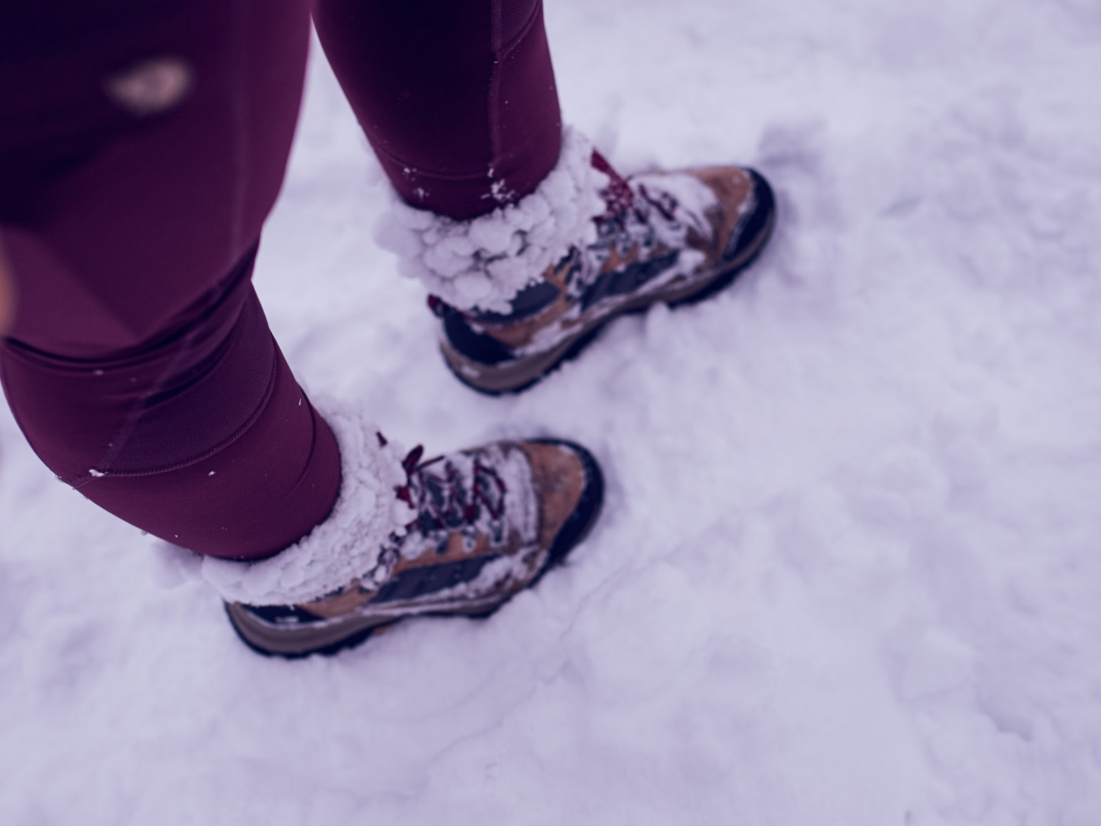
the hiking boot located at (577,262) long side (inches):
10.5
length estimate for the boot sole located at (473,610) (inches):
10.4
